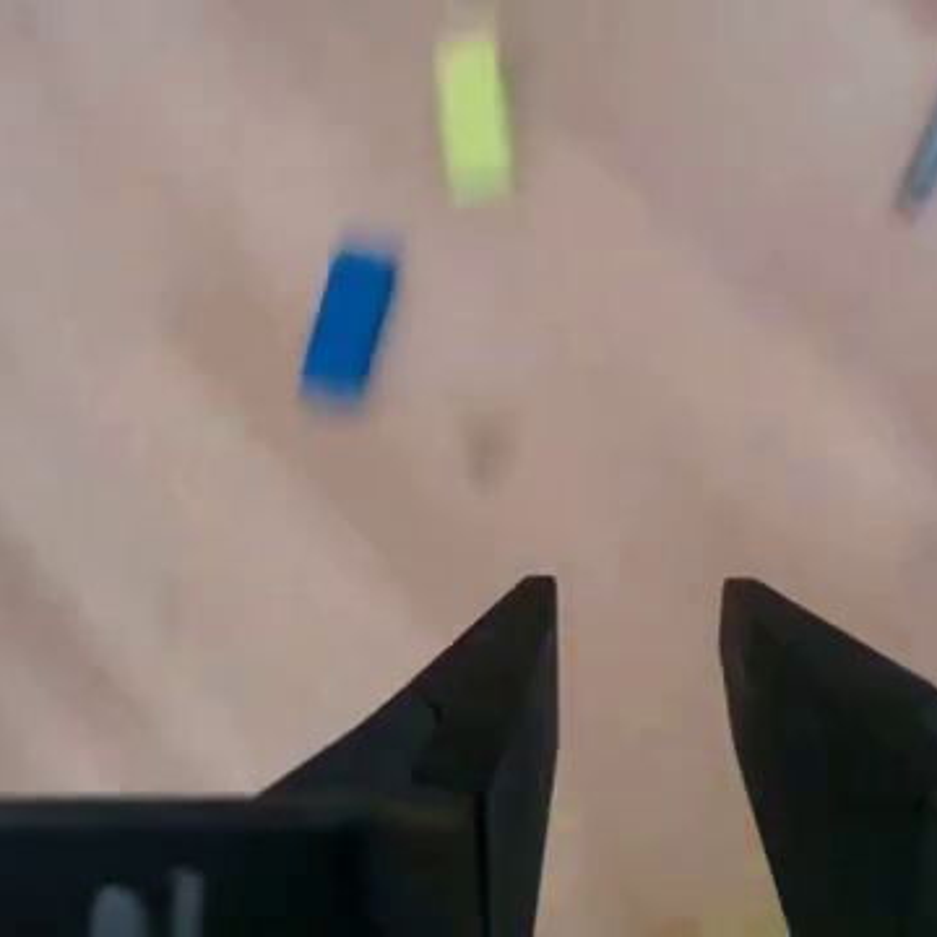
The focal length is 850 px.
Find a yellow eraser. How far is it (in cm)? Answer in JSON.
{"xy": [469, 76], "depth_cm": 26.4}
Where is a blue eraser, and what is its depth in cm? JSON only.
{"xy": [355, 303], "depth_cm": 27.3}
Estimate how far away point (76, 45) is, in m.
0.305
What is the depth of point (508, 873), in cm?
6.8
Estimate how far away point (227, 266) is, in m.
0.289
